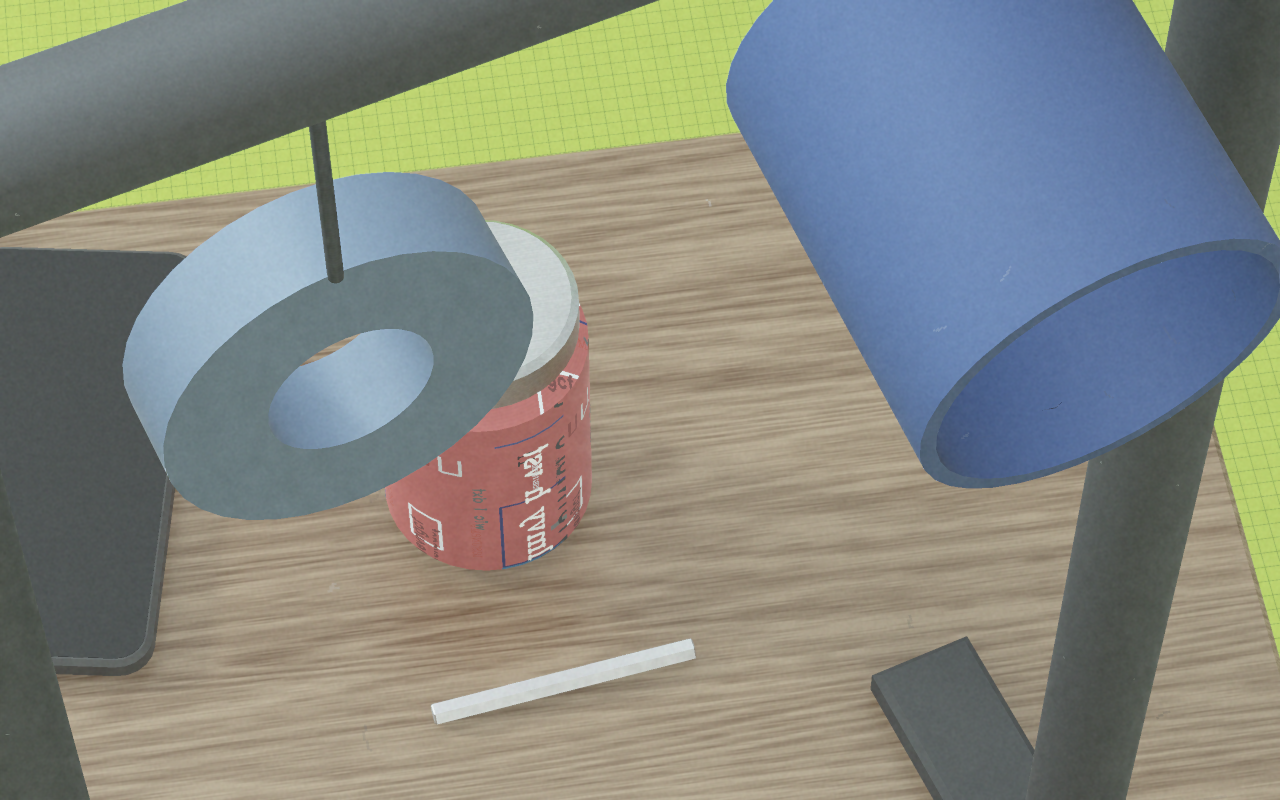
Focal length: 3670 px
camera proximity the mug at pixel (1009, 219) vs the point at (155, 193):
the mug at pixel (1009, 219)
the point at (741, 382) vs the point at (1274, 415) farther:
the point at (1274, 415)
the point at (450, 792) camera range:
102 cm
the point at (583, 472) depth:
104 cm
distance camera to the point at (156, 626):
104 cm
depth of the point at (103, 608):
104 cm
